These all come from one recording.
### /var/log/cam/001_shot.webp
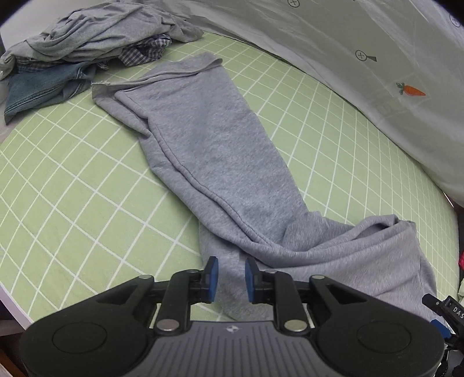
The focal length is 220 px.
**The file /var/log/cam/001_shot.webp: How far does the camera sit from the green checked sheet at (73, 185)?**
Close to 8.2 inches.

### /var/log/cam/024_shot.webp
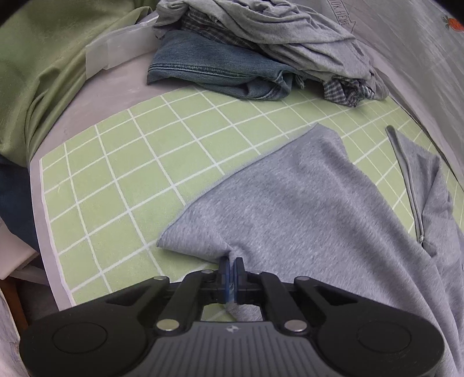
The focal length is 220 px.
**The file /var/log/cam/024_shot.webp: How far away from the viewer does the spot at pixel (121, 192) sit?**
It's about 7.1 inches away.

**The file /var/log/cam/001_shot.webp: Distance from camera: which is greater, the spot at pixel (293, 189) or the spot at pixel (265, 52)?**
Probably the spot at pixel (265, 52).

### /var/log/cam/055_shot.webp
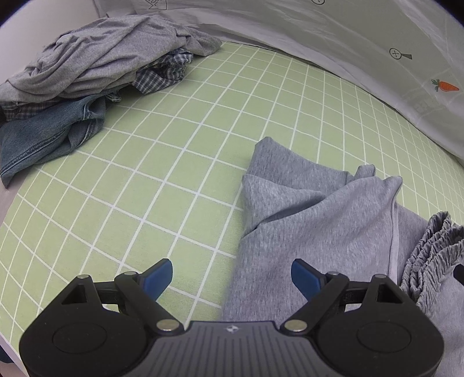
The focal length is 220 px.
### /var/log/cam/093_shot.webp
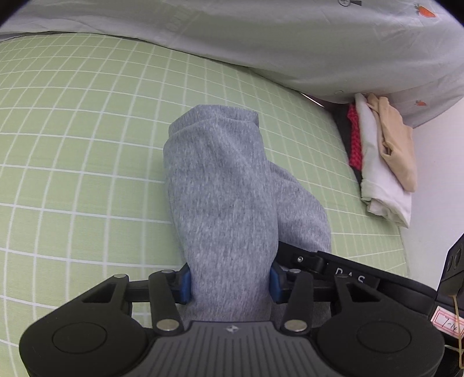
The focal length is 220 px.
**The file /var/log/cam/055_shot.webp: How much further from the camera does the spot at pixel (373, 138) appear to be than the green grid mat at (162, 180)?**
The spot at pixel (373, 138) is farther by 2.8 inches.

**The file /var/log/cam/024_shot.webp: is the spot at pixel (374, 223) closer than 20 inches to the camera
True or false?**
True

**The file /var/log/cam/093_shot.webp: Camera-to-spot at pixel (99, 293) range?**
Close to 3.0 inches.

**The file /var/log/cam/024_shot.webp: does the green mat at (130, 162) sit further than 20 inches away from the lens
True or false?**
False

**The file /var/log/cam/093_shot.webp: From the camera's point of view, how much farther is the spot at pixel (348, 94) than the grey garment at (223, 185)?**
Just about 13.6 inches.

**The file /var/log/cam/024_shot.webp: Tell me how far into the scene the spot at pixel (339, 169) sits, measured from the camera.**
Its depth is about 8.1 inches.

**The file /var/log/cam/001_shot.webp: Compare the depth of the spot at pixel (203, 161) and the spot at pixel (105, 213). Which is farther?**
The spot at pixel (203, 161) is the farther one.

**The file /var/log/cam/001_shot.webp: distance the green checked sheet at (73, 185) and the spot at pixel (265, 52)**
About 19.5 inches apart.

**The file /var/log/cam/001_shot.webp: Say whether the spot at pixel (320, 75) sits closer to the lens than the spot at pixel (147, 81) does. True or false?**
False

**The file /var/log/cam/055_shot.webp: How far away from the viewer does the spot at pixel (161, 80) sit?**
About 10.4 inches.

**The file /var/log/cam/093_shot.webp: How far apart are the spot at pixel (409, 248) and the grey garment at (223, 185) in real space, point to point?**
Approximately 28.5 inches.

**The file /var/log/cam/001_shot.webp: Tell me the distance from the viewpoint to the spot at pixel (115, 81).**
The camera is 11.1 inches from the spot at pixel (115, 81).

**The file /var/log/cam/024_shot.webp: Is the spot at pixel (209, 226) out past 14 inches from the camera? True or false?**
False

